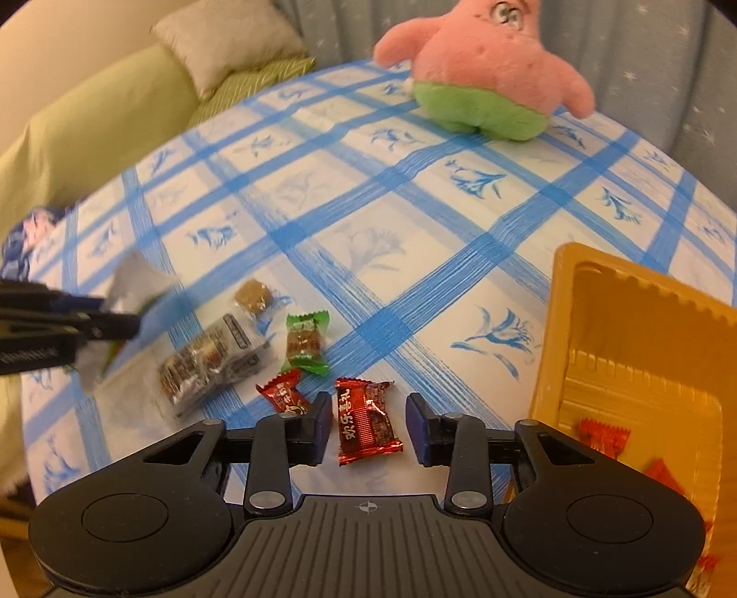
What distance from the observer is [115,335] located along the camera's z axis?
0.561 feet

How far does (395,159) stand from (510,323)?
205 millimetres

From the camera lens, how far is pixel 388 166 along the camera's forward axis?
0.317 metres

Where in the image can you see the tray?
[564,322]

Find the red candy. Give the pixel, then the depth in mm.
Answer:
(366, 421), 176 mm

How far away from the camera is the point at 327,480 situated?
17.3 centimetres

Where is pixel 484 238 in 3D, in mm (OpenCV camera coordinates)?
(93, -63, 257)

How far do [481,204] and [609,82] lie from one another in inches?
17.04

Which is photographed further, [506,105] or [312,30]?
[312,30]

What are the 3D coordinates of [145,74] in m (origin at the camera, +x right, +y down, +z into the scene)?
(-0.754, -0.833, 0.770)

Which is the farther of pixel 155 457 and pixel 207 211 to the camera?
pixel 207 211

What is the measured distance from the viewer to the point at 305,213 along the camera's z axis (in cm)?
29.0

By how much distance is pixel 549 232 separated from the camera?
0.257 metres

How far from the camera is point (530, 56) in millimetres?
236

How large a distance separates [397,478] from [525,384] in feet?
0.309

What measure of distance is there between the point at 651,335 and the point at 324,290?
0.225m

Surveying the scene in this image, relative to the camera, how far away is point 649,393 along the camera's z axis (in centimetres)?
17.1

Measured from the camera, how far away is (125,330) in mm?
178

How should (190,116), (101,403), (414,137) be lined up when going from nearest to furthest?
(101,403)
(414,137)
(190,116)
